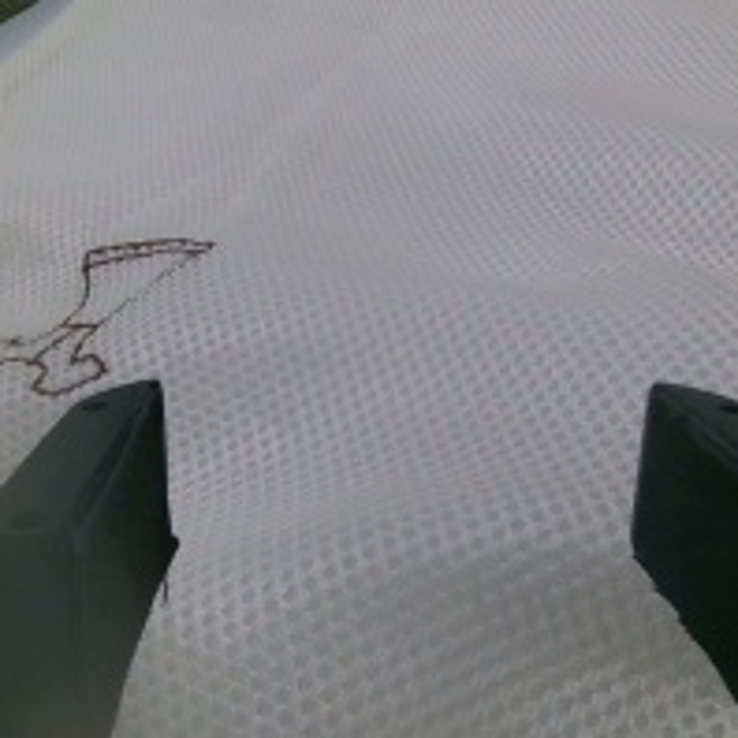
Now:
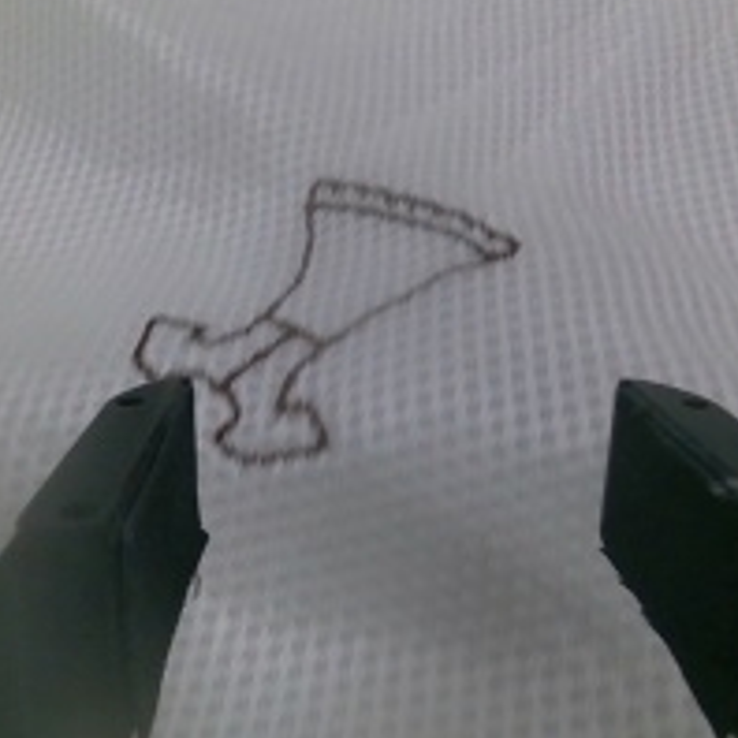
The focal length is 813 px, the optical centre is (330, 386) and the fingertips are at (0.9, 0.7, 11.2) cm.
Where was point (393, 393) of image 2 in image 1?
[145, 338]
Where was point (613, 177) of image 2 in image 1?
[284, 209]
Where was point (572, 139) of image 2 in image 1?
[256, 196]
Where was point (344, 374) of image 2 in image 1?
[111, 336]
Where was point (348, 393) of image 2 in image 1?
[115, 344]
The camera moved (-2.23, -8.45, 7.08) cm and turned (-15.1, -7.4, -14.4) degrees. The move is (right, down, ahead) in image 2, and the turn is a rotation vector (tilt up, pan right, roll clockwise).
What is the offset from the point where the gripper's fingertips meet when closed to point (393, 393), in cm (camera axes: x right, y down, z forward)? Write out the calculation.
Match in image 1: (145, 338)
Lens distortion: small
Corrected for the turn = (145, 338) rotated by (15.1, 7.4, 14.4) degrees = (291, 85)
Disparity in y = 85 - 393 = -308 px
Pixels from centre = 85 - 386 = -301 px
Depth = (focal length * move down - pixels from centre * move ahead) / disparity = (813 * (-8.45) - (-301) * 7.08) / (-308) = (-6869.85 - (-2131.08)) / (-308) = -4738.77 / (-308) = 15.4 cm
Right of the camera = (x - centre x) * depth / focal length = (393 - 330) * 15.4 / 813 = 1.2 cm
Down from the camera = (y - centre y) * depth / focal length = (393 - 386) * 15.4 / 813 = 0.1 cm
From the fingertips = (right, down, depth) - fingertips = (1.2, 0.1, 15.4) - (0.9, 0.7, 11.2) = (0.3, -0.6, 4.2) cm
Between the fingers? no
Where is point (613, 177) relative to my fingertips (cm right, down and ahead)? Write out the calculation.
Match in image 1: (284, 209)
Lens distortion: small
Corrected for the turn = (284, 209) rotated by (15.1, 7.4, 14.4) degrees = (469, -27)
Disparity in y = -27 - 177 = -204 px
Pixels from centre = -27 - 386 = -413 px
Depth = (focal length * move down - pixels from centre * move ahead) / disparity = (813 * (-8.45) - (-413) * 7.08) / (-204) = (-6869.85 - (-2924.04)) / (-204) = -3945.81 / (-204) = 19.3 cm
Right of the camera = (x - centre x) * depth / focal length = (613 - 330) * 19.3 / 813 = 6.7 cm
Down from the camera = (y - centre y) * depth / focal length = (177 - 386) * 19.3 / 813 = -5.0 cm
From the fingertips = (right, down, depth) - fingertips = (6.7, -5.0, 19.3) - (0.9, 0.7, 11.2) = (5.8, -5.7, 8.1) cm
Between the fingers? no
